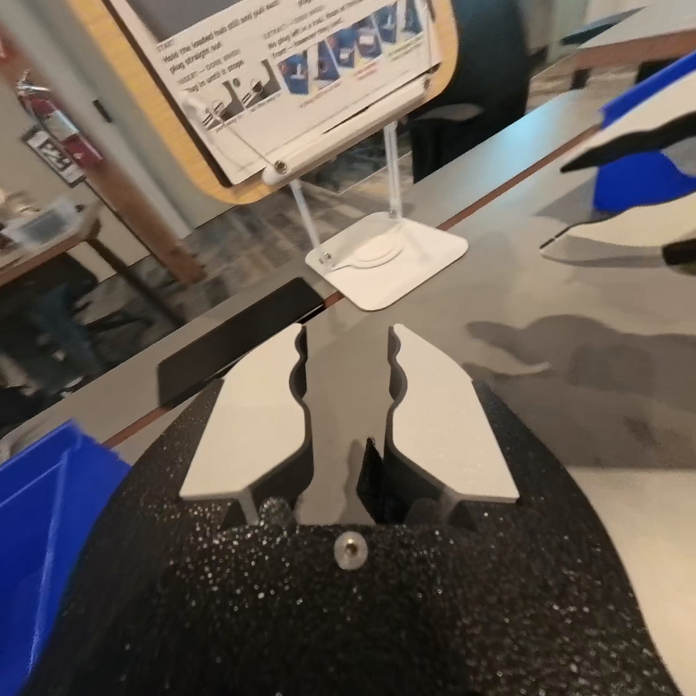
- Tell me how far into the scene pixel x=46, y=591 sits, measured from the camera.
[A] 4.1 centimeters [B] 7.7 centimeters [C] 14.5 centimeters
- C
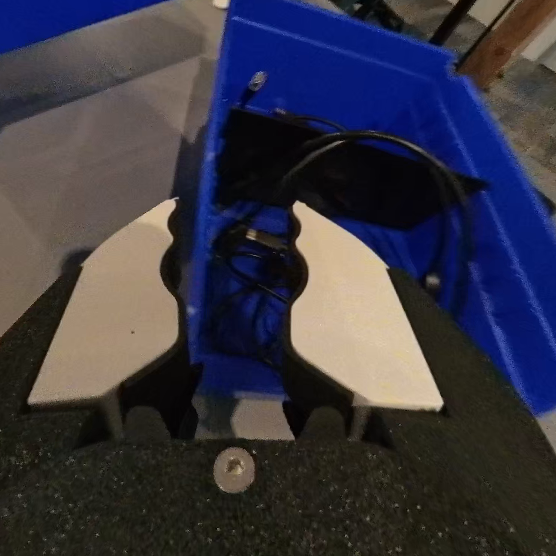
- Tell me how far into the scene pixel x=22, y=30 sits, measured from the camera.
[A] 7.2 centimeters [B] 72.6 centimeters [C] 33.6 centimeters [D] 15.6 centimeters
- D
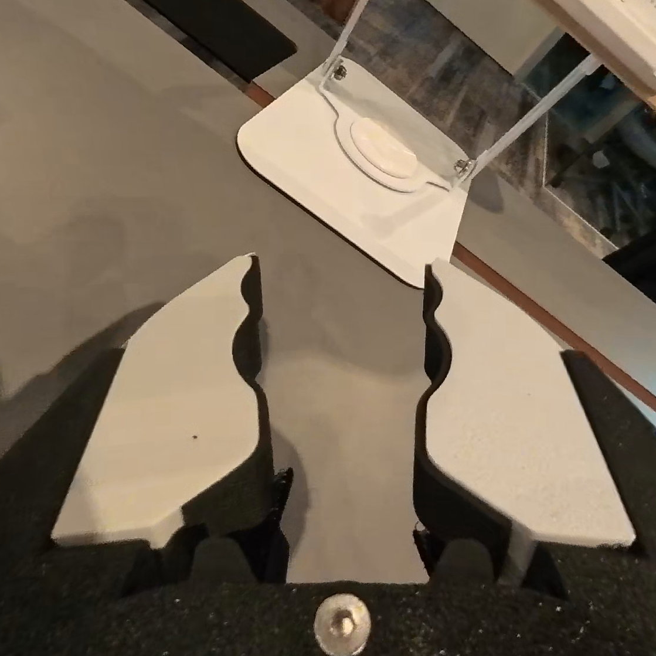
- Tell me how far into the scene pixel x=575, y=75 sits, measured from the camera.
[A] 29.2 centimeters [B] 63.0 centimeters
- A
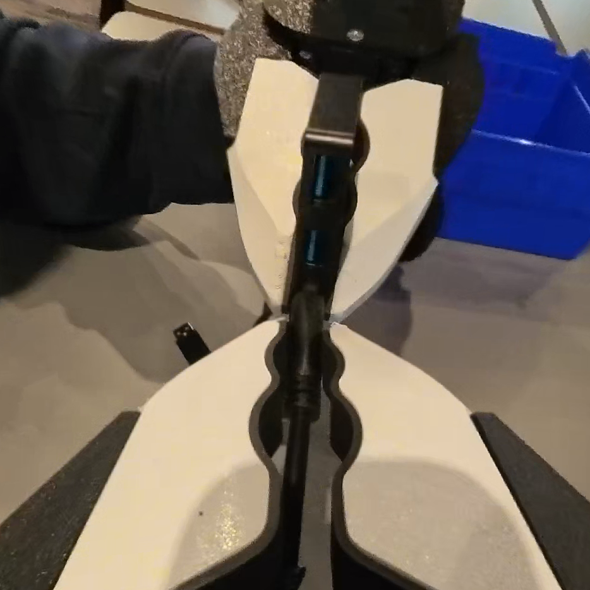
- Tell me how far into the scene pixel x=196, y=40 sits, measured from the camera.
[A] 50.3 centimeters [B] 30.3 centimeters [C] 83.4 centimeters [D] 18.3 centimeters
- B
